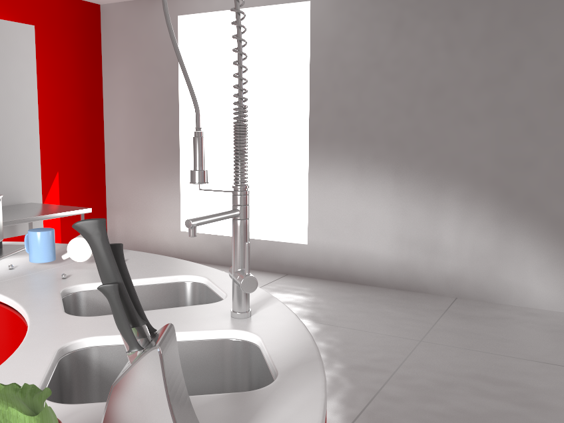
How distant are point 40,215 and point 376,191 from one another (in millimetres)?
2643

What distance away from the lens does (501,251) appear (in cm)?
452

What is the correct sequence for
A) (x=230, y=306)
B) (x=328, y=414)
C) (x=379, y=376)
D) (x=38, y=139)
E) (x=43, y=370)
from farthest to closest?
(x=38, y=139)
(x=379, y=376)
(x=328, y=414)
(x=230, y=306)
(x=43, y=370)

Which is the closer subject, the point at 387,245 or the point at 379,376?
the point at 379,376

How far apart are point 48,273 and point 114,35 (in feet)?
15.7

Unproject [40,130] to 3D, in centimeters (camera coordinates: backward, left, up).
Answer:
(-550, 228, 76)

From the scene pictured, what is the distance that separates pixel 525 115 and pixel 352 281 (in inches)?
75.4

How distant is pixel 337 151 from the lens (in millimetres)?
5034

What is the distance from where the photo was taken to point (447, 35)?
4512 mm

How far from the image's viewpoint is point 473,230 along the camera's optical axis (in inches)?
181

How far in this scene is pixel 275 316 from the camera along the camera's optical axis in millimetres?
1404

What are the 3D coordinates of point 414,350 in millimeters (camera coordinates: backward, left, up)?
(-3585, -795, -837)

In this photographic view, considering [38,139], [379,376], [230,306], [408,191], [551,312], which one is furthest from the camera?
[38,139]

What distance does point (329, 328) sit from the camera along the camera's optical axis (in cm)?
397

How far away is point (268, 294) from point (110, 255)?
34.8 inches

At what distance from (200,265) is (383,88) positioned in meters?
3.28

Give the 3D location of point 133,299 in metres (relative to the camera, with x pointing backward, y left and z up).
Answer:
(-0.77, 0.20, -0.12)

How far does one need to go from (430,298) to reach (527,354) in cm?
119

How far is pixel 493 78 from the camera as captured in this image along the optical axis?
14.4 feet

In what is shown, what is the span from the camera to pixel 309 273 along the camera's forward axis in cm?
530

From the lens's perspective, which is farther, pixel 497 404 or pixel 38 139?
pixel 38 139

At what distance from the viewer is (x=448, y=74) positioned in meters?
4.54

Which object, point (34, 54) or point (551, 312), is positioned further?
point (34, 54)
